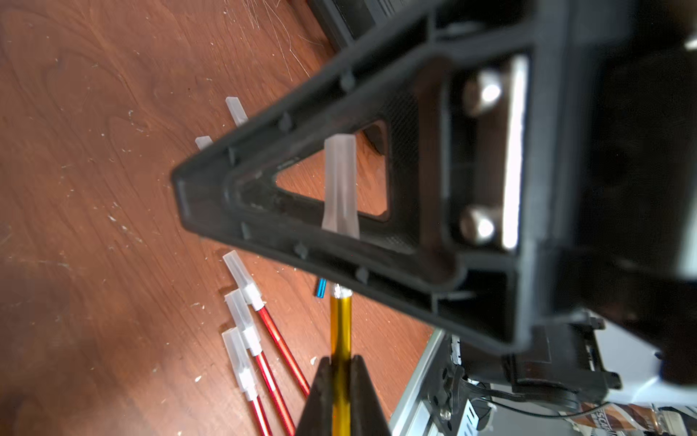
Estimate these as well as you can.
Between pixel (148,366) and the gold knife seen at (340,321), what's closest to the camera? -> The gold knife seen at (340,321) is nearer.
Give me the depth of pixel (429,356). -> Approximately 30.9cm.
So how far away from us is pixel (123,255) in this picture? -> Looks like 15.4cm.
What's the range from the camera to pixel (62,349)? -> 12.9cm, roughly.
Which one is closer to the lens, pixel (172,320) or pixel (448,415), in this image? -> I'd say pixel (172,320).
